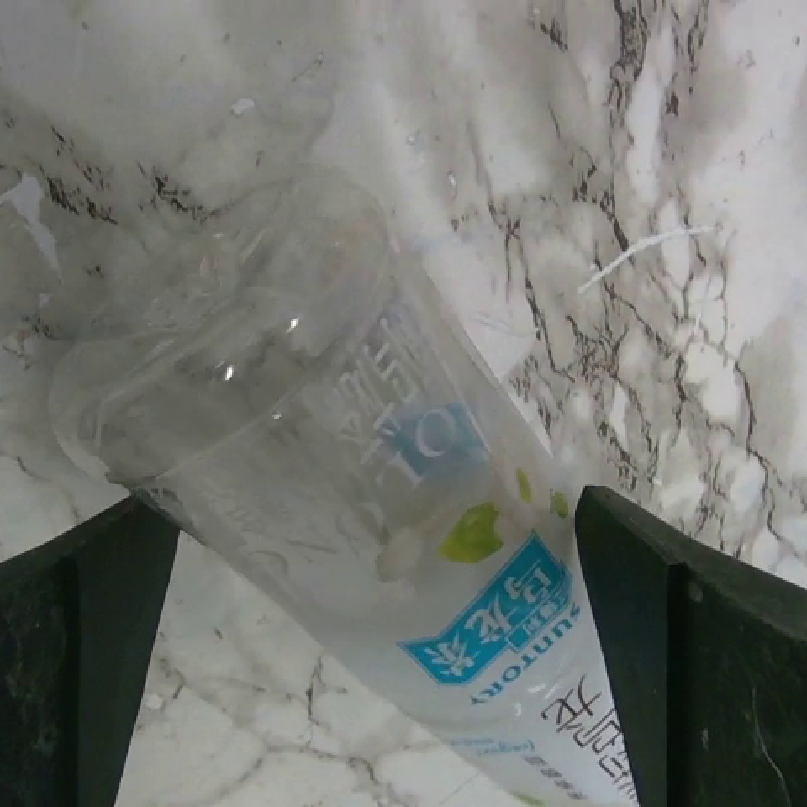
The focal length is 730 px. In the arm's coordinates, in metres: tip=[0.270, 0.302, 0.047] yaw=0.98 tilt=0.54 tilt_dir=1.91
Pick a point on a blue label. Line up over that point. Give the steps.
Blue label: at (522, 601)
Where the gripper would land: (372, 498)
Offset right in the picture ≈ 0.021 m
Offset up in the picture ≈ -0.011 m
Picture right, in the arm's axes = (cos(yaw), sin(yaw)) = (cos(0.98), sin(0.98)) = (0.557, 0.830)
Picture up, in the arm's axes = (-sin(yaw), cos(yaw)) = (-0.830, 0.557)
Move = offset right × picture right + offset up × picture up = 0.021 × (0.557, 0.830) + (-0.011) × (-0.830, 0.557) = (0.021, 0.011) m
Goal = tip + move = (0.270, 0.302) + (0.021, 0.011) = (0.291, 0.313) m
Length of the move = √(0.021² + 0.011²) = 0.024 m
Lined up before moving (within 0.02 m)? 0.024 ≥ 0.02, so no
